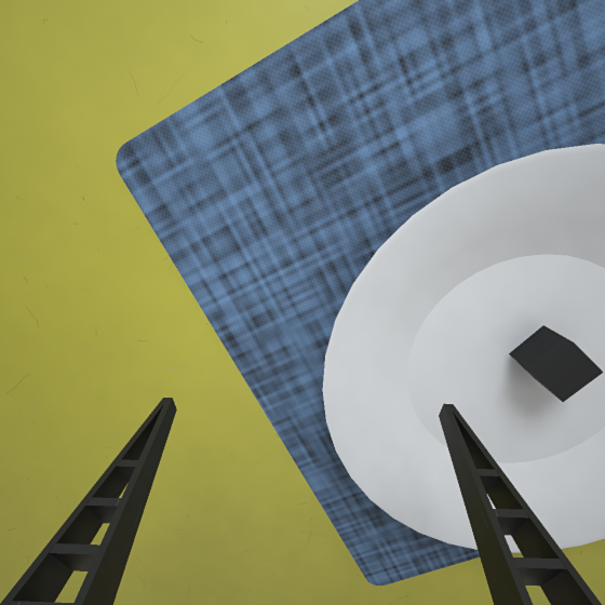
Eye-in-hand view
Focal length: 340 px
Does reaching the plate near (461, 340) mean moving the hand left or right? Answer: right
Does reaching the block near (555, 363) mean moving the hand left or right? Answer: right
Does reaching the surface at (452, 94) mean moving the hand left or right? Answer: right
